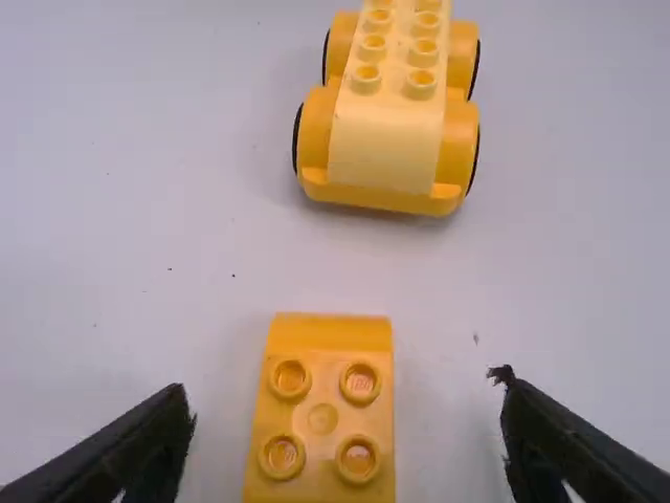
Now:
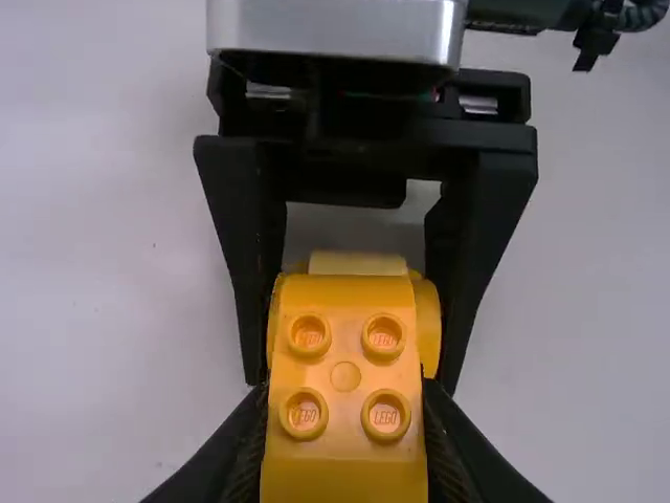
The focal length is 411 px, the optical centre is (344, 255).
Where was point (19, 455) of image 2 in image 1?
[154, 131]
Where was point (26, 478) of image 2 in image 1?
[160, 144]
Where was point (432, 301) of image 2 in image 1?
moved
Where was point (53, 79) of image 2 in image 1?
out of view
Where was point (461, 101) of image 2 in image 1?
out of view
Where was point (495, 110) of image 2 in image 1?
out of view
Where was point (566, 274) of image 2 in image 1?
[638, 76]
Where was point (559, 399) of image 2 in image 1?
[608, 156]
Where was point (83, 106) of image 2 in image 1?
out of view
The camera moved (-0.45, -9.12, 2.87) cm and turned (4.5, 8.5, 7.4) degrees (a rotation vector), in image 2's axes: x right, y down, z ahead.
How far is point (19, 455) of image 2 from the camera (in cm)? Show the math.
In image 1: (154, 131)
Lens distortion: small
With the camera's turn undone = (154, 131) rotated by (-4.5, -8.5, -7.4) degrees = (65, 187)
Disparity in y = 187 − 455 = -268 px
Pixels from centre = 187 − 255 = -68 px
Depth = (focal length × move down − pixels from centre × move ahead) / disparity = (411 × (-9.12) − (-68) × 2.87) / (-268) = (-3748.32 − (-195.16)) / (-268) = -3553.16 / (-268) = 13.3 cm
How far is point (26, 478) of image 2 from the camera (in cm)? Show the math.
In image 1: (160, 144)
Lens distortion: small
With the camera's turn undone = (160, 144) rotated by (-4.5, -8.5, -7.4) degrees = (73, 200)
Disparity in y = 200 − 478 = -278 px
Pixels from centre = 200 − 255 = -55 px
Depth = (focal length × move down − pixels from centre × move ahead) / disparity = (411 × (-9.12) − (-55) × 2.87) / (-278) = (-3748.32 − (-157.85)) / (-278) = -3590.47 / (-278) = 12.9 cm
